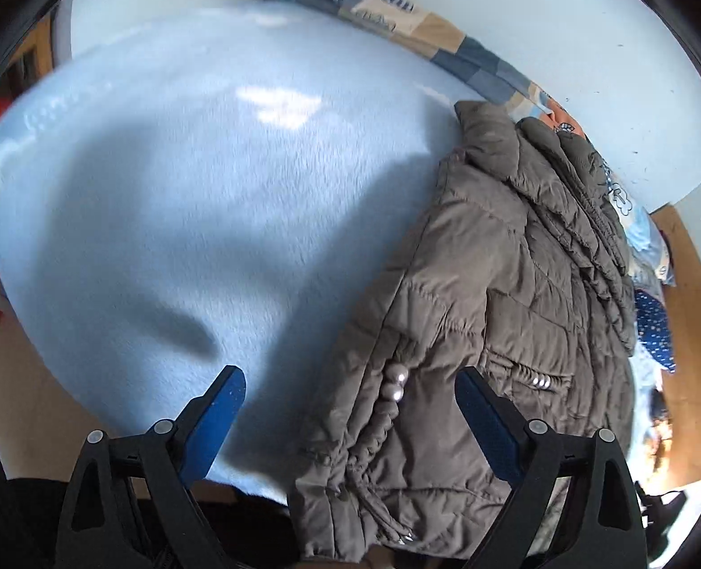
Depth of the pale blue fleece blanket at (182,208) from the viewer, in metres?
About 0.145 meters
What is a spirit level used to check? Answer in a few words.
Whether a surface is level or upright
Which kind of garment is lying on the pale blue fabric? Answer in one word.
Jacket
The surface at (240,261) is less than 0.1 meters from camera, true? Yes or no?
No
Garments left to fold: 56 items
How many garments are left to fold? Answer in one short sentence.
There are 56 garments left to fold.
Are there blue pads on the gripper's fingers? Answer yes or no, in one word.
Yes
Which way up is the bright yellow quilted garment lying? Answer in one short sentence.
The quilted garment is brownish grey, not bright yellow.
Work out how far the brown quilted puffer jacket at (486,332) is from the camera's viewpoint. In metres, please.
About 0.151 meters
